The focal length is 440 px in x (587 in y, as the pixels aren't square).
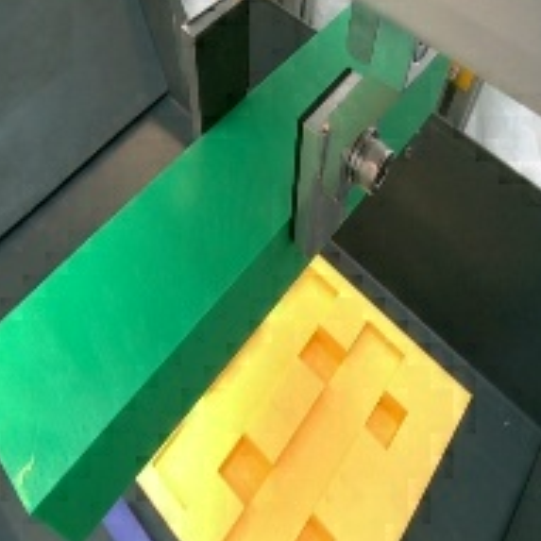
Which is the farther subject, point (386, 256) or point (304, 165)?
point (386, 256)

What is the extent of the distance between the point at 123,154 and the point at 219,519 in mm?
367

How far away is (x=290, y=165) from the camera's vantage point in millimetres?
137

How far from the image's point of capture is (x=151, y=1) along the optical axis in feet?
1.759

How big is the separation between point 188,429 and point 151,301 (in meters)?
0.279

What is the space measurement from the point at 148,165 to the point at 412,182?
317mm

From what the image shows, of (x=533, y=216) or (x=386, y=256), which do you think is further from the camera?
(x=386, y=256)

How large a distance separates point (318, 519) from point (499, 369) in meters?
0.222

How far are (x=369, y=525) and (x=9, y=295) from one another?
397 millimetres

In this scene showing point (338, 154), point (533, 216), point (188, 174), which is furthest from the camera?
point (533, 216)

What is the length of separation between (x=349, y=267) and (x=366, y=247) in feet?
0.096

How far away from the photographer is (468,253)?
402 mm

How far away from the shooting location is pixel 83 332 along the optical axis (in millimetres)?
108

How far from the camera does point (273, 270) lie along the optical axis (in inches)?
5.22

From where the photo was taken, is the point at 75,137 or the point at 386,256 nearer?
the point at 386,256

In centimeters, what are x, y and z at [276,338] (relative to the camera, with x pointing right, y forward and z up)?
(0.5, 41.1, -4.7)

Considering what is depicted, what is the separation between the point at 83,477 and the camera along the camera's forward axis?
0.323ft

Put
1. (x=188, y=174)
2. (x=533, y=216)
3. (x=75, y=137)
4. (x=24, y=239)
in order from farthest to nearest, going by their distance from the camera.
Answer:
(x=75, y=137) → (x=24, y=239) → (x=533, y=216) → (x=188, y=174)

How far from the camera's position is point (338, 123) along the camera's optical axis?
107 mm

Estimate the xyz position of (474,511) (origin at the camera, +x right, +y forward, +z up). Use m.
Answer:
(0.181, 0.403, -0.161)

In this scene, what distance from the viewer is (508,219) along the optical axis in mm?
365

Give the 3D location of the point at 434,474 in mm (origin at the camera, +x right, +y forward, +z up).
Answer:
(150, 414, -141)

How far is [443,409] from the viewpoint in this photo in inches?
15.06
